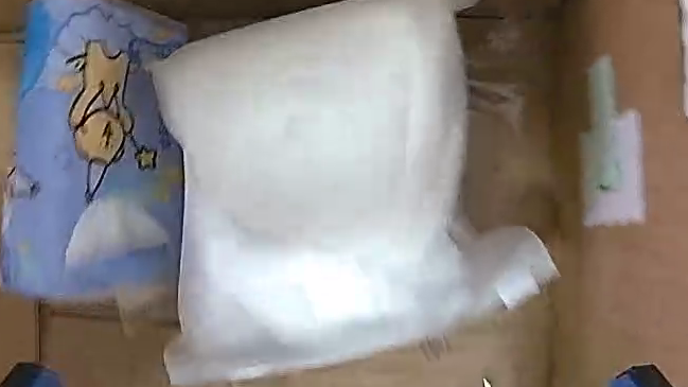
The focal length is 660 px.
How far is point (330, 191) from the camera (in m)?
0.179
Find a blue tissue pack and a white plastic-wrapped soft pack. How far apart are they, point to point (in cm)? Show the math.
Blue tissue pack: at (95, 153), depth ≈ 18.4 cm
White plastic-wrapped soft pack: at (318, 195), depth ≈ 17.9 cm
Gap in the image plane ≈ 6.7 cm
Depth gap = 18.4 - 17.9 = 0.5 cm
Straight-line distance = √(gap in the image plane² + depth gap²) = √(6.7² + 0.5²) = 6.7 cm
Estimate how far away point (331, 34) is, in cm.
18.5
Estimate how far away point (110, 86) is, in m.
0.188
